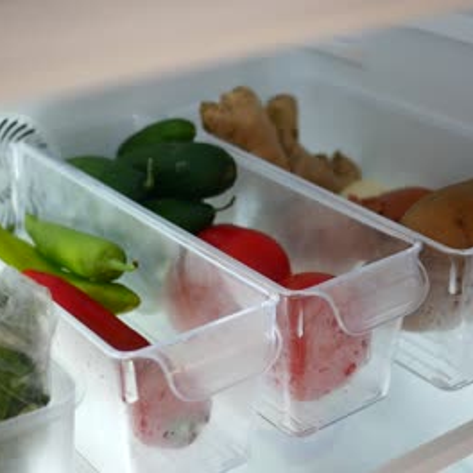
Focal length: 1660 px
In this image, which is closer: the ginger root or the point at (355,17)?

the point at (355,17)

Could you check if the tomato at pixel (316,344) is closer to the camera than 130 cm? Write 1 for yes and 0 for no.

1

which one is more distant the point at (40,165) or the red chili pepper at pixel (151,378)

the point at (40,165)

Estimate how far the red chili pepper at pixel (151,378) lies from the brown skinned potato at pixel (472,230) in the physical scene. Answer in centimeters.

21 cm

